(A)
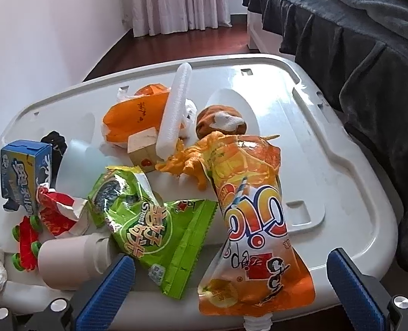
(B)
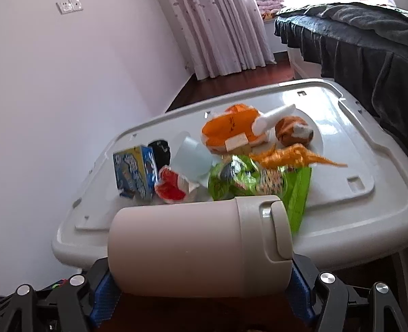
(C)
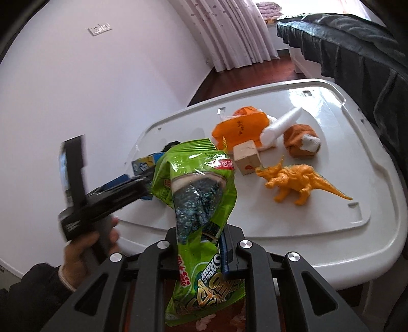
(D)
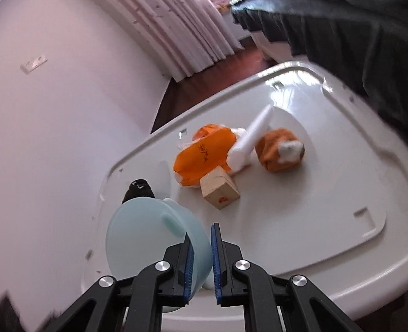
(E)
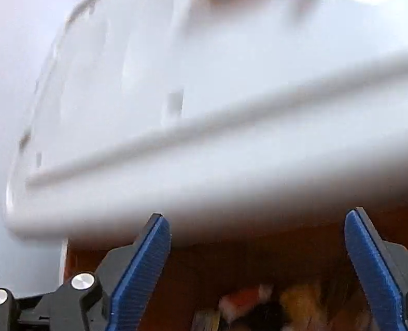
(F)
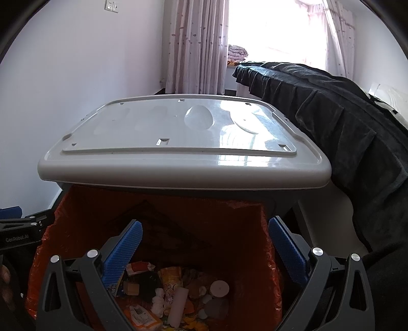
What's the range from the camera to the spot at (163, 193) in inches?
around 9.1 inches

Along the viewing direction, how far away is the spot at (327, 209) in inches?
around 11.8 inches

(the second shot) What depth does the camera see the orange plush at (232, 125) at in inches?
around 13.8 inches

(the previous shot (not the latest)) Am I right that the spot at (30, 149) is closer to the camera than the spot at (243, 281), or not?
yep

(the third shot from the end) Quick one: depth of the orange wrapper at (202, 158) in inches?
around 10.4 inches

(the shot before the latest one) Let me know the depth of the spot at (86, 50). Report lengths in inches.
around 16.6 inches

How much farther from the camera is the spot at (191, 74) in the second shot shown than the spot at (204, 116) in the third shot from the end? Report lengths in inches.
66.0 inches

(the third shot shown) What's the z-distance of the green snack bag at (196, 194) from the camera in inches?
around 3.1 inches

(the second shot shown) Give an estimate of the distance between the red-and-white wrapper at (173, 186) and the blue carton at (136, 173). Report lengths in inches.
around 2.6 inches

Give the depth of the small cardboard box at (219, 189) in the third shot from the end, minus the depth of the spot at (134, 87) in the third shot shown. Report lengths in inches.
-20.7 inches

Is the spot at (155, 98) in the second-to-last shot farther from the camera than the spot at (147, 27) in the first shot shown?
nope

